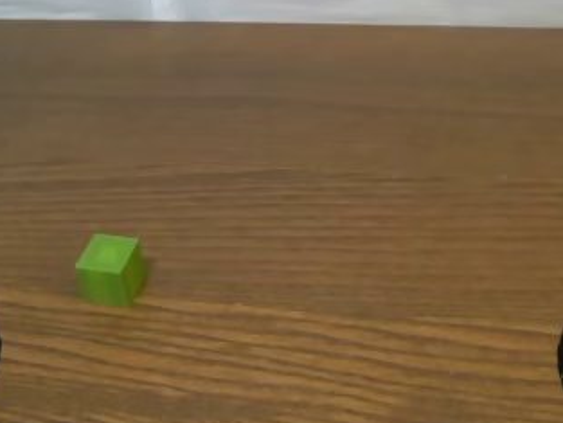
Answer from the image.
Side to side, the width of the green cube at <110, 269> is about 3.7 cm.
